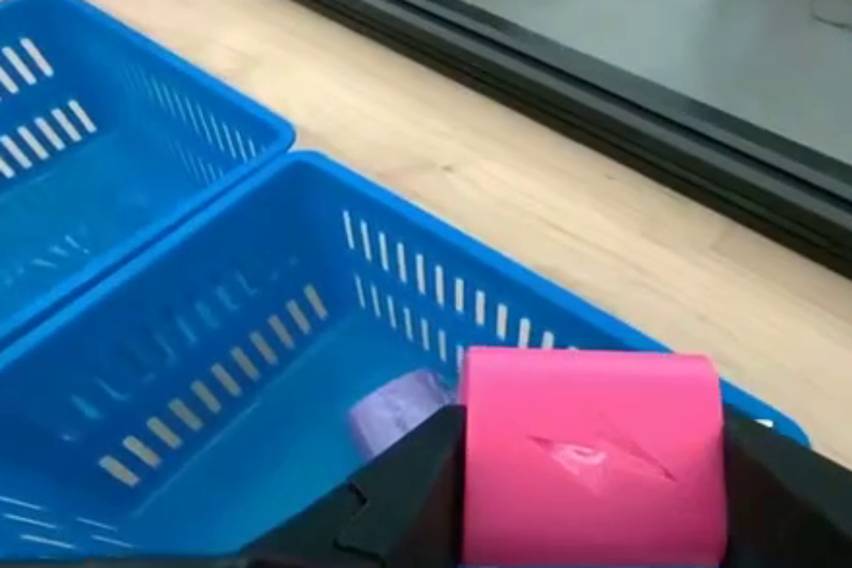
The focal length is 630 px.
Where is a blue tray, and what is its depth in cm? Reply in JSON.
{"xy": [78, 138], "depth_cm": 25.8}
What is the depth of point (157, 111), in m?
0.231
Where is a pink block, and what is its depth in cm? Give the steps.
Location: (592, 424)
Endpoints: (592, 353), (594, 565)
Apparent span = sqrt((594 - 592)**2 + (565 - 353)**2) = 212 px
True span ~ 3.1 cm
Depth = focal length * true span / apparent span = 630 * 3.1 / 212 = 9.2 cm
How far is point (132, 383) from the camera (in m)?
0.157
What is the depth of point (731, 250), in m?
0.227
